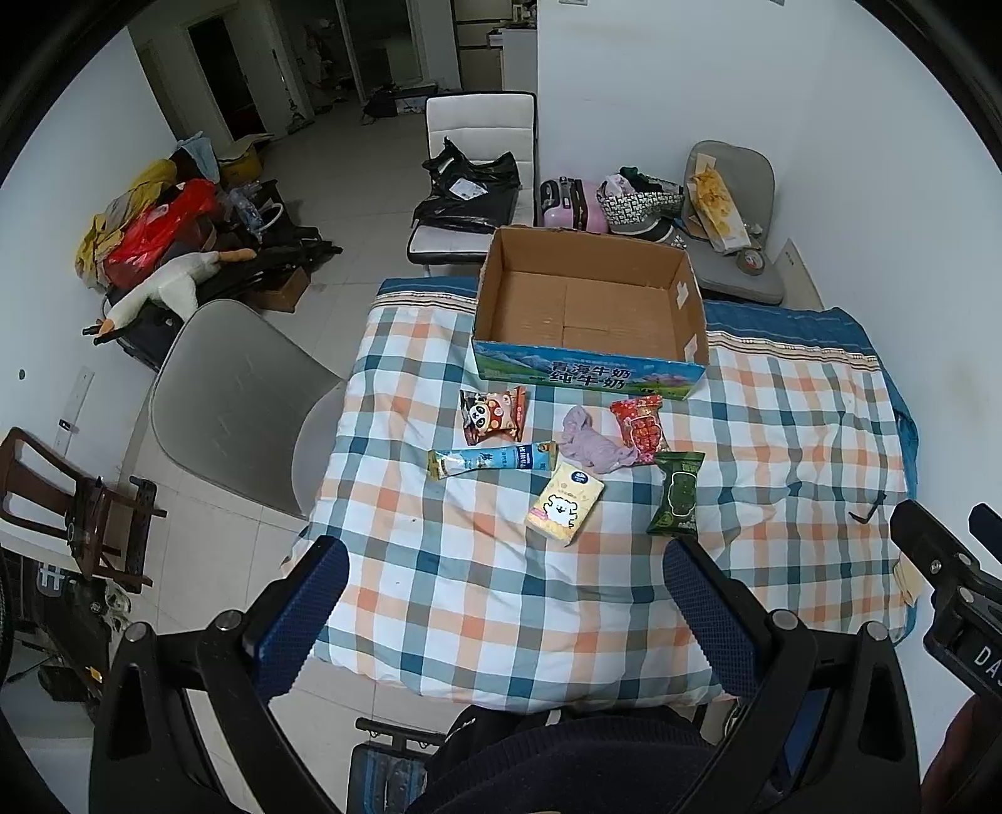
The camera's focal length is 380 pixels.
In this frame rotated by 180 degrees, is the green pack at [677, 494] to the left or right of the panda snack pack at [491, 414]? left
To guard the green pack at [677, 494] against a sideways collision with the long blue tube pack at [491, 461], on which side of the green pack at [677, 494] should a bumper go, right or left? left
